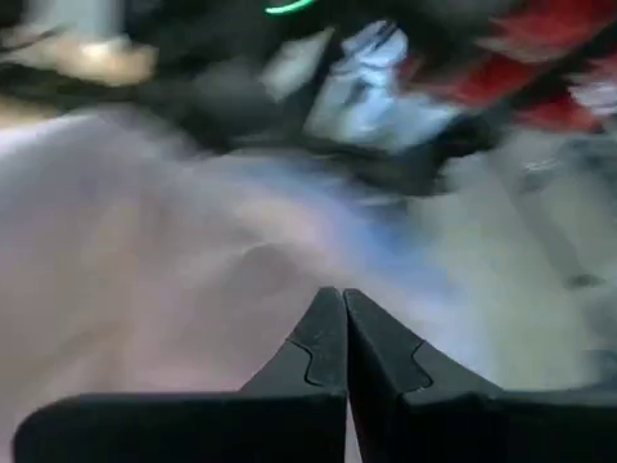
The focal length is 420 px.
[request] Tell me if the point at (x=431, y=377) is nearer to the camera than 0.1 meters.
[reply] Yes
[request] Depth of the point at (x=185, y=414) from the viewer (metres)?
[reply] 0.034
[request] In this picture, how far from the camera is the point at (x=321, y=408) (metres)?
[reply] 0.035
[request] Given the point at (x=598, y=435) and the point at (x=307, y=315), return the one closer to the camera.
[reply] point at (x=598, y=435)
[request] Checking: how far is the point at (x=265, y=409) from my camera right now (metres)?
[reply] 0.034
